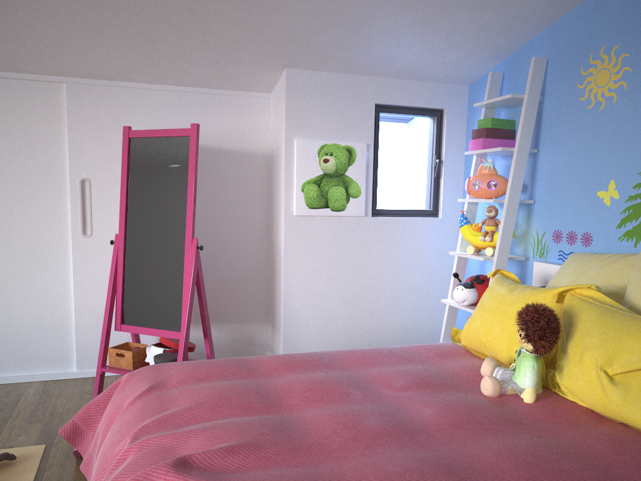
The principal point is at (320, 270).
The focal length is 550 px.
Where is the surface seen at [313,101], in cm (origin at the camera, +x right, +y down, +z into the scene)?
(-4, -99, 324)

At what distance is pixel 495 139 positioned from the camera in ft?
10.1

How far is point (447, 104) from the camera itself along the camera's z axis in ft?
11.5

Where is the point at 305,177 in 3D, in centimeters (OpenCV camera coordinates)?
(-9, -55, 326)

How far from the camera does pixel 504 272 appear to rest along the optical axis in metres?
2.57

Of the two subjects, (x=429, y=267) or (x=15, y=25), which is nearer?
(x=15, y=25)

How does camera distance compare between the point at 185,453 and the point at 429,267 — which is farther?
the point at 429,267

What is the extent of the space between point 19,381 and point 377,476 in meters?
2.74

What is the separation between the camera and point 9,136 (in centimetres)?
311

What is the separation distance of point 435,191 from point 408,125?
458 mm

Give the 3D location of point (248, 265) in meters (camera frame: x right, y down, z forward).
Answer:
(-0.47, -0.03, 3.62)

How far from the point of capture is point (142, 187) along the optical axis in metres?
3.04

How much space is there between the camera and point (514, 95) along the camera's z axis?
285 cm

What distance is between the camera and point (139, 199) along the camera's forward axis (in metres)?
3.05

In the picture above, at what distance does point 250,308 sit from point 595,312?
2283 mm

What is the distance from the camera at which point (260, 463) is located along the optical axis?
1374 mm

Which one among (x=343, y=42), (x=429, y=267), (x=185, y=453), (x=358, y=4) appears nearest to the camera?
(x=185, y=453)

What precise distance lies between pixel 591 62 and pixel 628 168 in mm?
562

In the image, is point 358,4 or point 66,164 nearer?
point 358,4

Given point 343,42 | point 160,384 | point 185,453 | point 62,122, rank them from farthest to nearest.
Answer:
point 62,122 → point 343,42 → point 160,384 → point 185,453

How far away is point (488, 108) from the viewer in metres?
3.20

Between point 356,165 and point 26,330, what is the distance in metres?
2.19

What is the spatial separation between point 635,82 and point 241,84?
209cm
